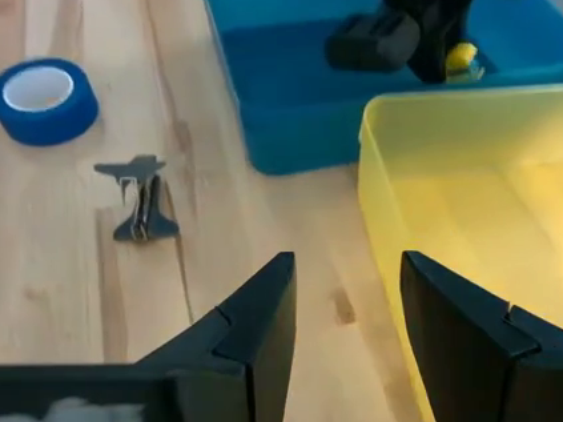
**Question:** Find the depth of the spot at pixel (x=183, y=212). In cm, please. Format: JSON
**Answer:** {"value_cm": 27.7}

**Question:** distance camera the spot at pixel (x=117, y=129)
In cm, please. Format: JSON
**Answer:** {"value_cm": 31.3}

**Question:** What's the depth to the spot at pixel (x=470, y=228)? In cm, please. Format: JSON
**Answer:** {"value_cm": 27.5}

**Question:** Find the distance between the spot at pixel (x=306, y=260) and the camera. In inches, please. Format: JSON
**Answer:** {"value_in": 10.2}

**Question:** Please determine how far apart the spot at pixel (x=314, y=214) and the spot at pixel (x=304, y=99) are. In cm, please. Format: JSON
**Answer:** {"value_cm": 10.7}

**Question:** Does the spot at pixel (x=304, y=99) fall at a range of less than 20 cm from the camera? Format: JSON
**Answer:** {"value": false}

